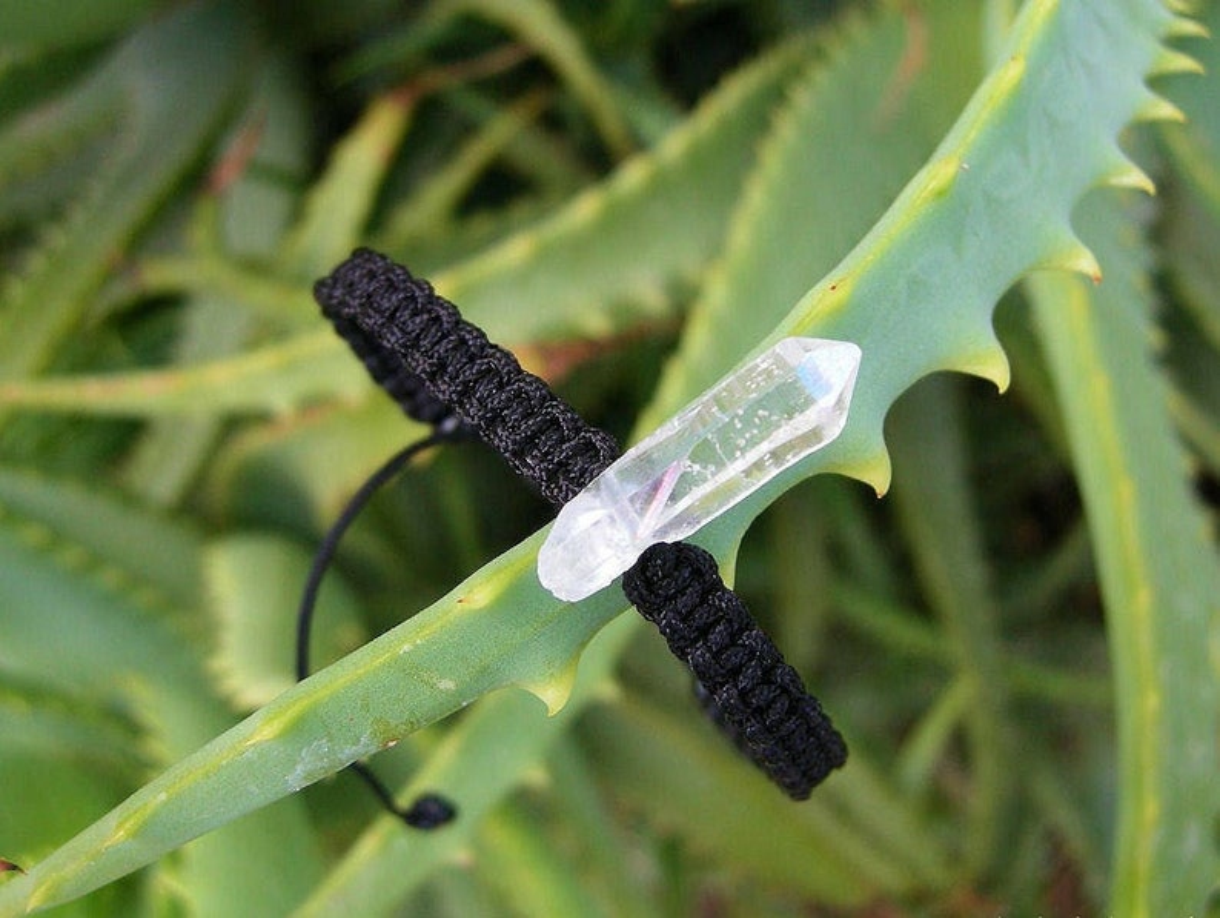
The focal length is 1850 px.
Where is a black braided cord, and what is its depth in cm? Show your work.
Pixel: (563, 471)
Edges: (351, 259), (835, 766)
Size in the image = sqrt((835 - 351)**2 + (766 - 259)**2) = 701 px
Real size ~ 6.5 cm
Depth = focal length * real size / size in the image = 1850 * 6.5 / 701 = 17.2 cm
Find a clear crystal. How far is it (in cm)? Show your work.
Pixel: (701, 462)
Edges: (541, 578), (858, 348)
Size in the image = sqrt((858 - 541)**2 + (578 - 348)**2) = 392 px
Real size ~ 3.4 cm
Depth = focal length * real size / size in the image = 1850 * 3.4 / 392 = 16.0 cm
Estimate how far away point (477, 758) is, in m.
0.22
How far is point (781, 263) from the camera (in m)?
0.24
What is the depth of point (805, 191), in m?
0.25
